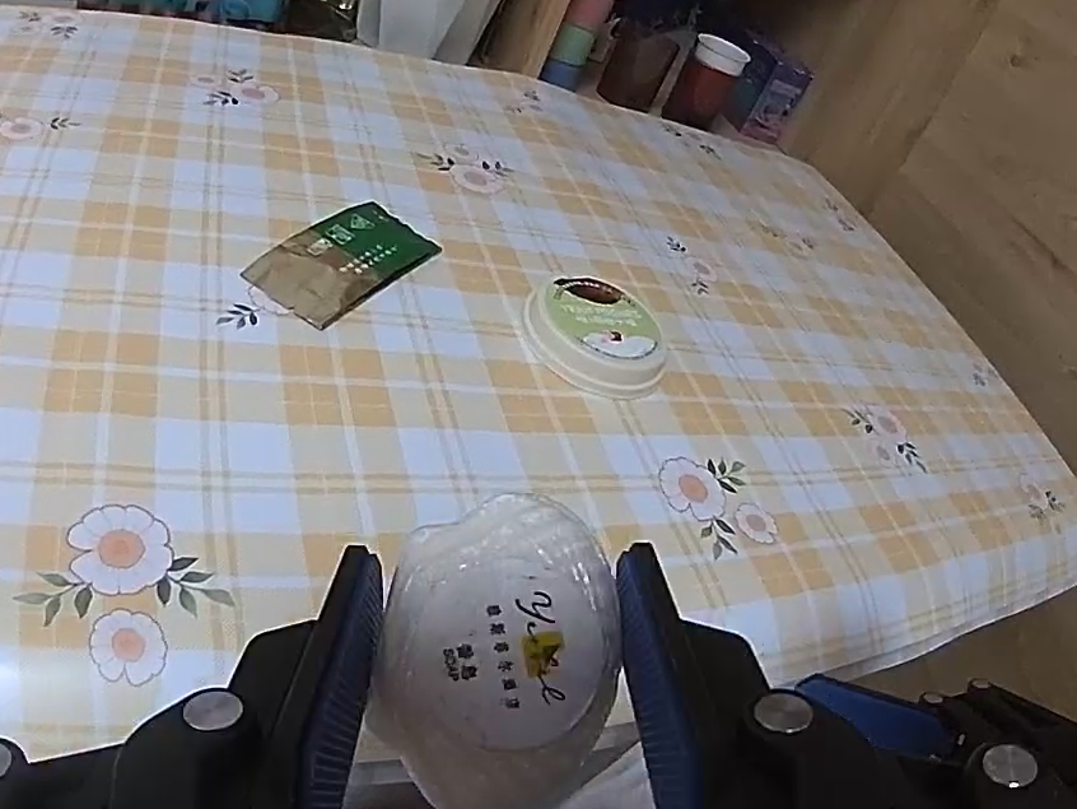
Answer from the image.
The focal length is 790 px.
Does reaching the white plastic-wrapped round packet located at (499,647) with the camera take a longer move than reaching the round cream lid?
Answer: No.
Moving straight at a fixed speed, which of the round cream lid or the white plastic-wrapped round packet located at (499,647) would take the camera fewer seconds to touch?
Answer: The white plastic-wrapped round packet.
